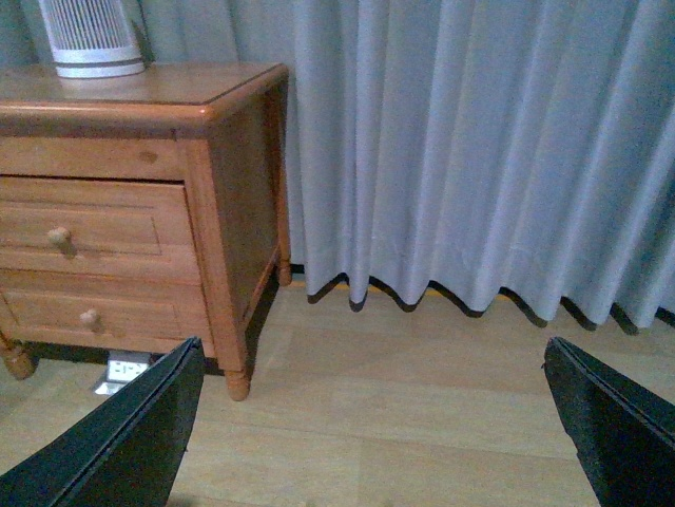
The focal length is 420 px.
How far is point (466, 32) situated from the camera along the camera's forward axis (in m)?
0.662

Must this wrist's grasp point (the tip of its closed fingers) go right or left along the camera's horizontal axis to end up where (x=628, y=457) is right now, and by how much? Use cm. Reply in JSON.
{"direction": "right", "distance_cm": 4.5}

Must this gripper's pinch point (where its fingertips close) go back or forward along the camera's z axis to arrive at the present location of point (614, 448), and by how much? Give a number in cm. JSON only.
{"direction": "back", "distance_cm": 2.1}

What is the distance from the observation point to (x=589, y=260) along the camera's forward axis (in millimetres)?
873

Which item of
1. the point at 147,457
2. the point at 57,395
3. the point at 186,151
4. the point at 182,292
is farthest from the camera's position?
the point at 57,395

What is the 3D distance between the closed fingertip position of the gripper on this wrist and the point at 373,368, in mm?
748

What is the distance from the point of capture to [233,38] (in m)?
0.765

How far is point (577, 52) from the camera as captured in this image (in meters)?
0.684

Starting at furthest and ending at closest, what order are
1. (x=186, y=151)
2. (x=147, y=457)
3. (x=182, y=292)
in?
(x=182, y=292), (x=186, y=151), (x=147, y=457)

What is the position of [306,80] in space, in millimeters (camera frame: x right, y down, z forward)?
(-55, -309, 727)

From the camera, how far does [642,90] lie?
67.6 cm

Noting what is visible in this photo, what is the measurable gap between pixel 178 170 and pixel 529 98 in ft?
1.864

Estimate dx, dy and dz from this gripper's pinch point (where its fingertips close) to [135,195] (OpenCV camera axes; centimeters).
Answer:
(-26.7, -10.3, 43.5)

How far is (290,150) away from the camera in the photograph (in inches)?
33.92

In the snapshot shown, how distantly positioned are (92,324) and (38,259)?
0.404ft

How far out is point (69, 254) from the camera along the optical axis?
1.935 ft

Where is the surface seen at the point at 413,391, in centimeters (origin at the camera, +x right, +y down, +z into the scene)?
(14.0, 24.4, 77.2)

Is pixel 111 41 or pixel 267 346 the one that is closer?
pixel 111 41

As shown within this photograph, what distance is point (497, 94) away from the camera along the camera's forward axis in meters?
0.742

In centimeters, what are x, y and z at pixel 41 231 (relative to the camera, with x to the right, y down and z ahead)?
(-40.9, -3.7, 57.4)

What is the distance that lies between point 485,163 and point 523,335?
37.2 cm

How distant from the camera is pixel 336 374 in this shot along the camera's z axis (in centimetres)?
80.4

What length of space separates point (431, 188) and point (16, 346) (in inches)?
32.29

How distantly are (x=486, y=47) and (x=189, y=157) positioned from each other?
1.721 feet

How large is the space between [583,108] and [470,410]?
567 mm

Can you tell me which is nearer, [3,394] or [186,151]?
[186,151]

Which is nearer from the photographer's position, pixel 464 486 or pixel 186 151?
pixel 186 151
